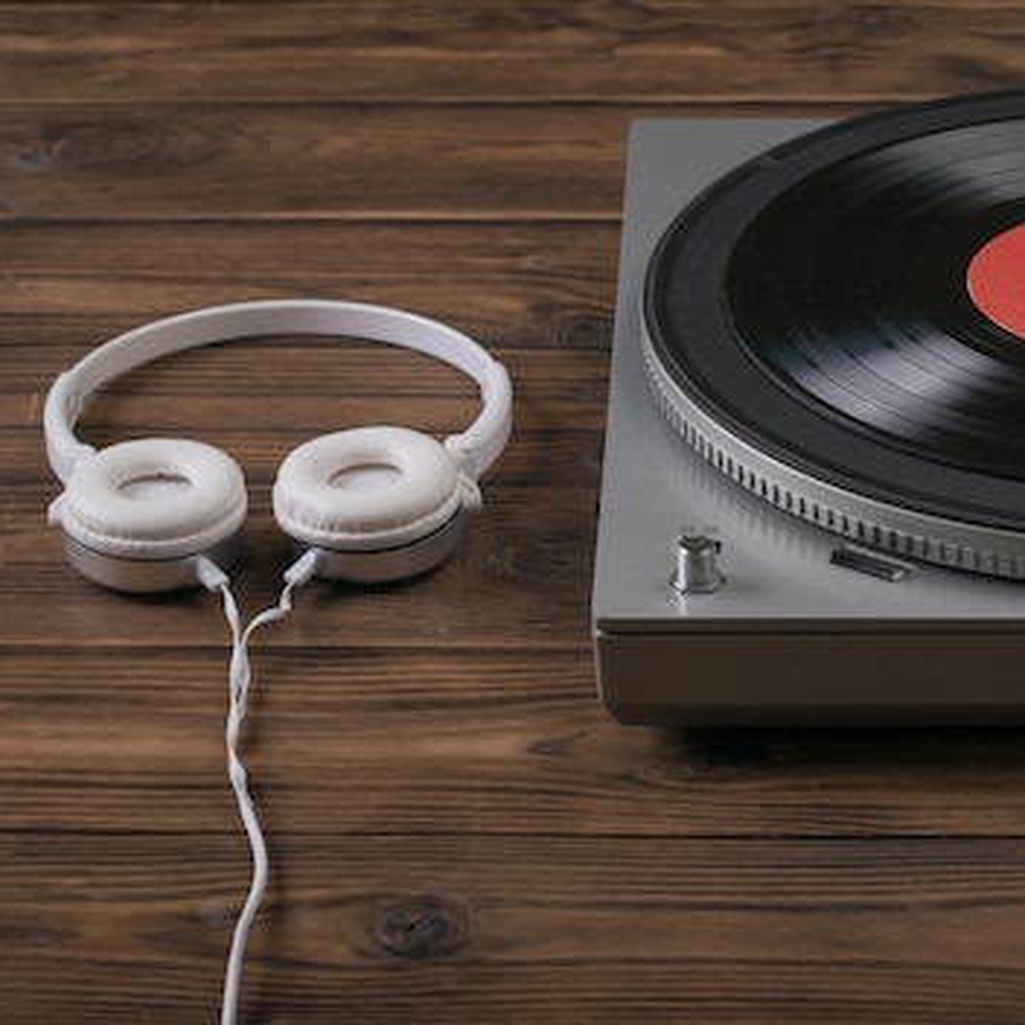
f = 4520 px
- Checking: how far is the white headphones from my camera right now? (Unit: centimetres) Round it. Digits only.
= 136
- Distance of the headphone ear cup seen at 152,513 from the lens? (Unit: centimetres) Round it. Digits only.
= 136
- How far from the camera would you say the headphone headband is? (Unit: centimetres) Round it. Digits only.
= 153
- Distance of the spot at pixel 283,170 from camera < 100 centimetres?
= no
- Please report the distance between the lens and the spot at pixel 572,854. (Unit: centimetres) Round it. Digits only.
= 129
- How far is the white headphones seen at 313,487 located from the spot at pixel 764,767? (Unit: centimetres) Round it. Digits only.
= 17
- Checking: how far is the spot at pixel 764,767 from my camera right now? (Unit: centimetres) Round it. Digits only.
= 132
